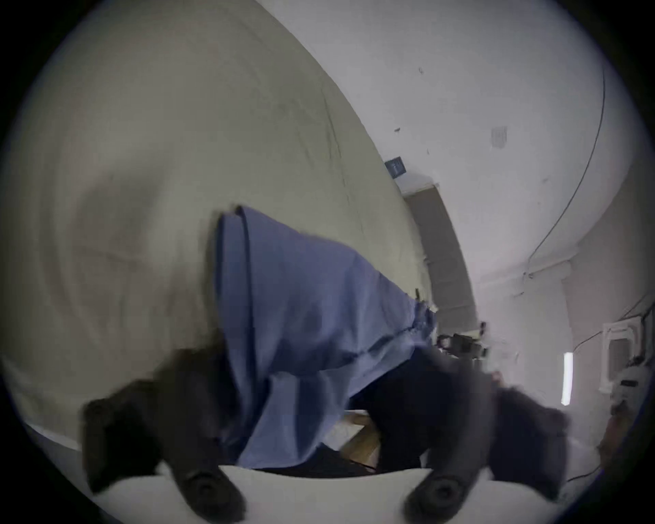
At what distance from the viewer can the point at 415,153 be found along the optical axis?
116.4cm

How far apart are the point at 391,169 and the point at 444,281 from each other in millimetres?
902

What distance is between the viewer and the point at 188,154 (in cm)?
9.9

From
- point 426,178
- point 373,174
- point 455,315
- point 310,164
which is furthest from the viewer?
point 426,178

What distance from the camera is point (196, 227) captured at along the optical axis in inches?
4.05

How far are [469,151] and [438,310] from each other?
1.214m

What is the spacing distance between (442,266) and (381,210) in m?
0.811

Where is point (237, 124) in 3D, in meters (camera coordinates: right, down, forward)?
(-0.086, -0.132, 0.141)

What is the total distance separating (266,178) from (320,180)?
11.2cm

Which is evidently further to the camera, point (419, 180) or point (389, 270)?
point (419, 180)

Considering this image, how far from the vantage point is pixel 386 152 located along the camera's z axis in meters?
1.178

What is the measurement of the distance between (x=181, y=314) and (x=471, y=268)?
3.461m

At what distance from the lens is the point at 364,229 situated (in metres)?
0.382

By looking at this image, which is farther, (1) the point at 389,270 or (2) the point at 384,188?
(2) the point at 384,188

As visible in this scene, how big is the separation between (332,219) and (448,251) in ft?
3.815

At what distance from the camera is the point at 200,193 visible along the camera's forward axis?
107 mm

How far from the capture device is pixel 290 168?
0.669 feet

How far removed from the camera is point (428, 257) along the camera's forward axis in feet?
3.858

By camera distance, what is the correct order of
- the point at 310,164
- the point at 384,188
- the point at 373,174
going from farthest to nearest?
the point at 384,188 > the point at 373,174 > the point at 310,164

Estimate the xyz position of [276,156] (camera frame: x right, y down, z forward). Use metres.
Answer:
(-0.056, -0.116, 0.185)

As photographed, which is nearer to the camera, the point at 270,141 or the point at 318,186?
the point at 270,141

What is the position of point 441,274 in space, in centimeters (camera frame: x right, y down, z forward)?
(72.4, 7.3, 109.6)

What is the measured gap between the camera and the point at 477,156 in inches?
42.35
